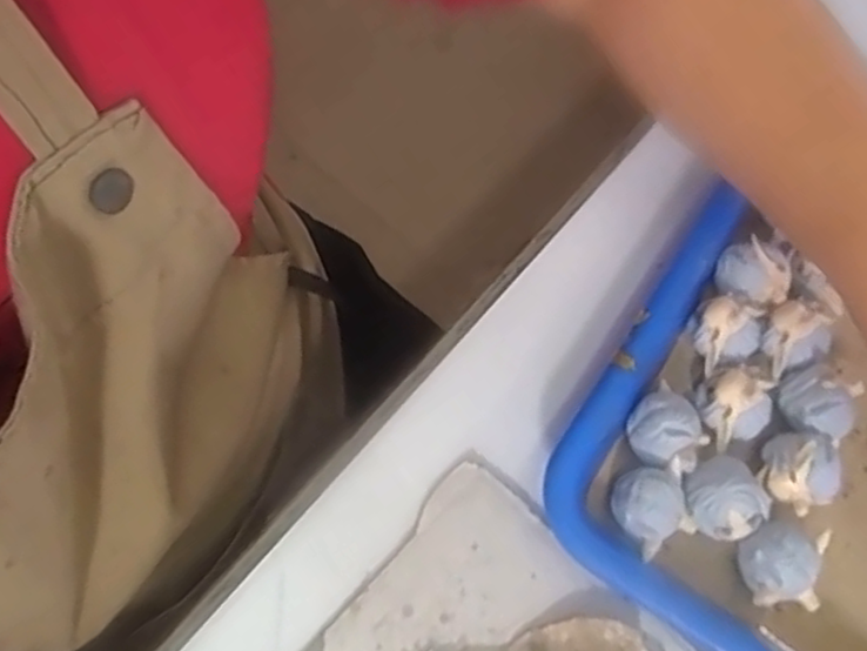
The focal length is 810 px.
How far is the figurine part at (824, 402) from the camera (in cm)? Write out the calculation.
Edges: (775, 392), (855, 415)
Actual span ≈ 3.2 cm
Span in the image = √((855 − 775)² + (415 − 392)²) = 83 px
Depth = focal length × actual span ÷ span in the image = 810 × 3.2 ÷ 83 = 31.2 cm
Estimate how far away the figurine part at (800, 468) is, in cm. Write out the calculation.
Edges: (758, 475), (842, 475)
Actual span ≈ 3.1 cm
Span in the image = 842 − 758 = 84 px
Depth = focal length × actual span ÷ span in the image = 810 × 3.1 ÷ 84 = 29.9 cm
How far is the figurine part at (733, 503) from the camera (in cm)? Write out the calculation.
Edges: (699, 464), (748, 535)
Actual span ≈ 3.2 cm
Span in the image = √((748 − 699)² + (535 − 464)²) = 86 px
Depth = focal length × actual span ÷ span in the image = 810 × 3.2 ÷ 86 = 30.1 cm
